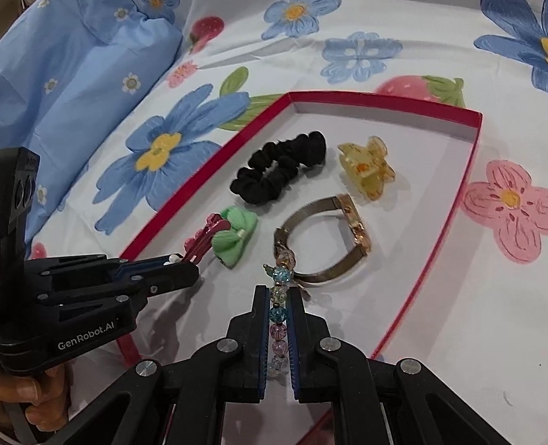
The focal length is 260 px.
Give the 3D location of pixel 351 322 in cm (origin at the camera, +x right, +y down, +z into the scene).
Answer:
(4.1, 5.3, 12.9)

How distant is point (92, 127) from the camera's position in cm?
44.4

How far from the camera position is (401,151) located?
0.609 ft

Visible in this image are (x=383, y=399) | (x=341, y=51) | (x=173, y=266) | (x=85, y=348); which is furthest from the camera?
(x=341, y=51)

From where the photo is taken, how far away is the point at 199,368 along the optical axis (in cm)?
6.4

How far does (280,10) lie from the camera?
0.351m

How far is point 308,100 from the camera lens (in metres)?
0.267

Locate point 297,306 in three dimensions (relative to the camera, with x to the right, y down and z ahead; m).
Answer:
(0.010, 0.034, 0.101)

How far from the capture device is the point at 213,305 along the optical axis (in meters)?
0.173

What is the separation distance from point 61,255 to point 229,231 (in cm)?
32.2

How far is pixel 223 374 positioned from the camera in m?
0.067

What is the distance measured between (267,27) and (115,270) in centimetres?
43.8

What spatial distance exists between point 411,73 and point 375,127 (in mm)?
92

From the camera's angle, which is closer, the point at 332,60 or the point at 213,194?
the point at 213,194

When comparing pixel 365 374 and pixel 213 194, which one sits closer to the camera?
pixel 365 374

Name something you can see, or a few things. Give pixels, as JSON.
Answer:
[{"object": "beaded bracelet", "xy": [280, 296]}]

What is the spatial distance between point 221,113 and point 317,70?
14.0 centimetres

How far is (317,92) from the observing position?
0.250 m
